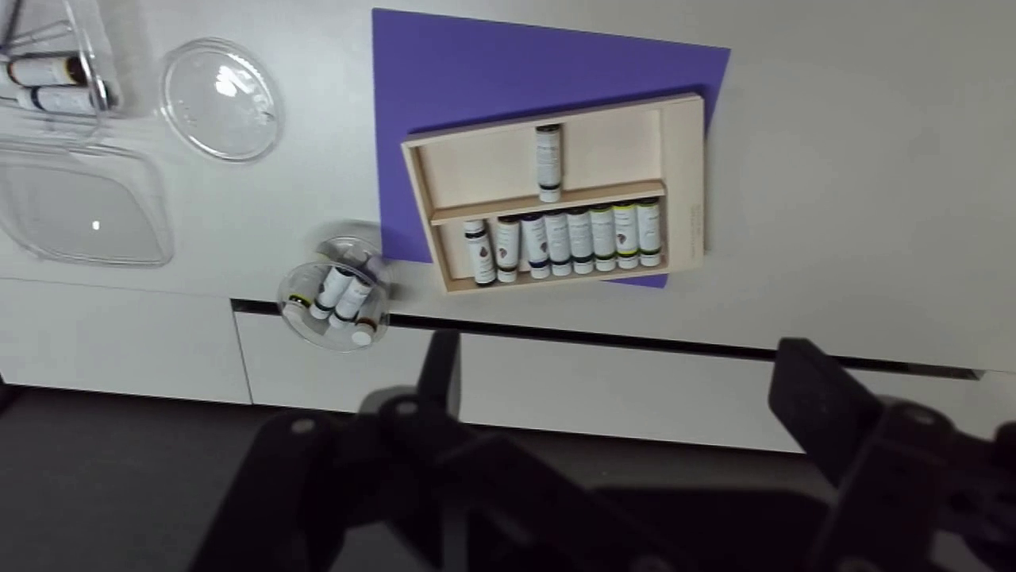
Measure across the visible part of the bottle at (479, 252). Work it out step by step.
Actual span ~ 7.7 cm
Opposite edges: (473, 220), (487, 286)
Span in the image = sqrt((487 - 473)**2 + (286 - 220)**2) = 67 px
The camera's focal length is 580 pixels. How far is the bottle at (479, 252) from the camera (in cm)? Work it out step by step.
Distance = focal length * actual span / span in the image = 580 * 7.7 / 67 = 66.7 cm
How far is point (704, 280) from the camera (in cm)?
67.1
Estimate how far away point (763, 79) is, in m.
0.548
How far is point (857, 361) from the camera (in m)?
0.744
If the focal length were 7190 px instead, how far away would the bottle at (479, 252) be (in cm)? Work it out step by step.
Distance = focal length * actual span / span in the image = 7190 * 7.7 / 67 = 826.3 cm
